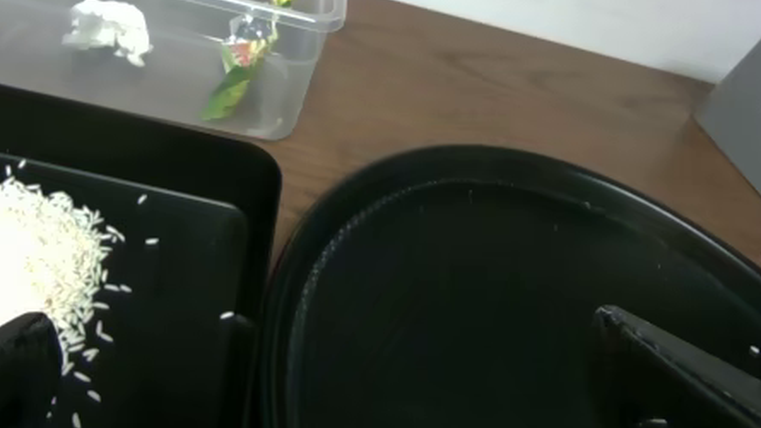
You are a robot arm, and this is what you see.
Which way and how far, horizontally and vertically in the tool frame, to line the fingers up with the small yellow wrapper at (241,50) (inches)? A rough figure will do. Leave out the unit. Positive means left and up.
2, -1
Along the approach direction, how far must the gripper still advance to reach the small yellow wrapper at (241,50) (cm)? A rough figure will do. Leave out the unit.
25
